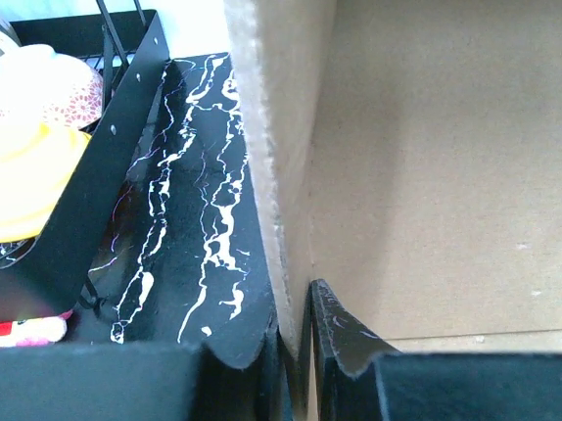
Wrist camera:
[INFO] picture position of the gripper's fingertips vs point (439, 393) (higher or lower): higher
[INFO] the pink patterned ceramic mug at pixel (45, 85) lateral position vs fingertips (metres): 0.235 left
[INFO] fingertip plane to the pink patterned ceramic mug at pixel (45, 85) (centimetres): 24.1
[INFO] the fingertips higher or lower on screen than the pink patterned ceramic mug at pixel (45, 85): lower
